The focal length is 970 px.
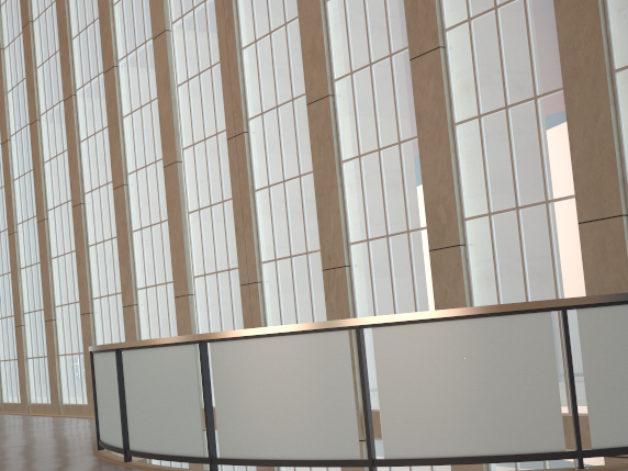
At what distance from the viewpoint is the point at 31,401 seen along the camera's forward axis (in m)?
35.3

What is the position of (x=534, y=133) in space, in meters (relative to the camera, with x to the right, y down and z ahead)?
(3.51, -1.62, 15.83)

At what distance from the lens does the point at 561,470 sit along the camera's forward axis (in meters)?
9.97

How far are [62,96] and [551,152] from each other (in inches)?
816

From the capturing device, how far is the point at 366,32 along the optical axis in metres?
19.2

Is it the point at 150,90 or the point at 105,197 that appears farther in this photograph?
the point at 105,197

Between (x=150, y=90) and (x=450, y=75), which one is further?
(x=150, y=90)

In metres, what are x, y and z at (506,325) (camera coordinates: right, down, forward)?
(2.01, 0.94, 10.23)

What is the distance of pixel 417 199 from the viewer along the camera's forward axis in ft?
59.3

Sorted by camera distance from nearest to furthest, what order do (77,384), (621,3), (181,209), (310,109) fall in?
(621,3)
(310,109)
(181,209)
(77,384)

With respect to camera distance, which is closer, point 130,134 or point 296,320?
point 296,320

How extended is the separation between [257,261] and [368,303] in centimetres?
395

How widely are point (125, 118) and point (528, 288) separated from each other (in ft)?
51.5

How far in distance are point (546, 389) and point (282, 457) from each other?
3147 millimetres

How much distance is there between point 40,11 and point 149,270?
11.9 metres

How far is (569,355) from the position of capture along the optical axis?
33.0 feet

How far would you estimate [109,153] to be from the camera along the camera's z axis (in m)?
29.1

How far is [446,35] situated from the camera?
57.1 ft

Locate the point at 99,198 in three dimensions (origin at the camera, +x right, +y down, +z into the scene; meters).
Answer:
(-6.63, -1.15, 29.80)

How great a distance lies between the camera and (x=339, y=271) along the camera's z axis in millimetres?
19760

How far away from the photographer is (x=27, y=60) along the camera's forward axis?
34.2 meters

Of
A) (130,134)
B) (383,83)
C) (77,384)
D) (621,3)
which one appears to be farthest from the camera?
(77,384)

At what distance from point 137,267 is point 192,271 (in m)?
3.32
